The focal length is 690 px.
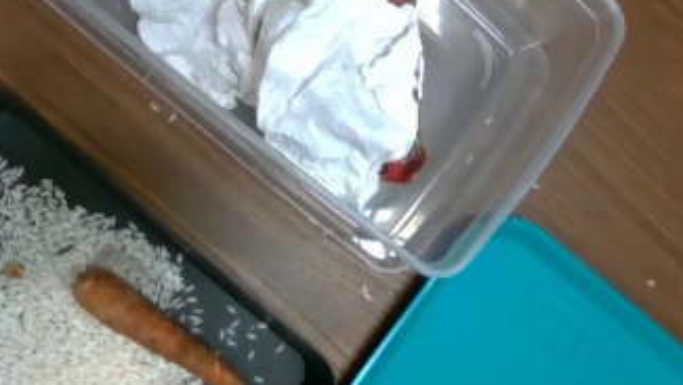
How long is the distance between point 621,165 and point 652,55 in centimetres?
8.5

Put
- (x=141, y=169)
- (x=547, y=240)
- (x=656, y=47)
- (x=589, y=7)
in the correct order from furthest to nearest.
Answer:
1. (x=656, y=47)
2. (x=547, y=240)
3. (x=141, y=169)
4. (x=589, y=7)

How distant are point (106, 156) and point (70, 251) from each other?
5.9 cm

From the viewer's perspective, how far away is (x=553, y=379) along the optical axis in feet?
1.571

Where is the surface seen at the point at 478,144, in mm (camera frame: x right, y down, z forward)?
(92, -32, 460)

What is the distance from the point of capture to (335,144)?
39.8 centimetres

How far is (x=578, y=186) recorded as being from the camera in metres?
0.487

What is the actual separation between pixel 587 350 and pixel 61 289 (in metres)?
0.355

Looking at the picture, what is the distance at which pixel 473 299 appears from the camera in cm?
46.3

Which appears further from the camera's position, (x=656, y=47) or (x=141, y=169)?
(x=656, y=47)

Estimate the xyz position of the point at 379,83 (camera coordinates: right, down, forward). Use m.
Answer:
(0.022, -0.063, 0.394)

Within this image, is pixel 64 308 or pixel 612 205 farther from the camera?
pixel 612 205

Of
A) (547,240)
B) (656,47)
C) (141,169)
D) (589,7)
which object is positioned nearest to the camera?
(589,7)

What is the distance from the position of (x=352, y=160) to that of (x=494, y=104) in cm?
12.1

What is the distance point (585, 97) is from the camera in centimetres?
36.8

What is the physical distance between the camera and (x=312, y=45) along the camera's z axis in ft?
1.249

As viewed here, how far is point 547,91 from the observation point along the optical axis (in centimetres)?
42.7

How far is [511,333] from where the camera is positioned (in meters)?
0.470

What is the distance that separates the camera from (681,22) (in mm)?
509

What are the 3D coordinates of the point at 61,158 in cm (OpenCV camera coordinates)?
(-16.3, -2.0, 39.8)

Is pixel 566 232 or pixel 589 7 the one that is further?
pixel 566 232

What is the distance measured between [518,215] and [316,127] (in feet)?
0.552

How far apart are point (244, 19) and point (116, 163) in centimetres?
11.4
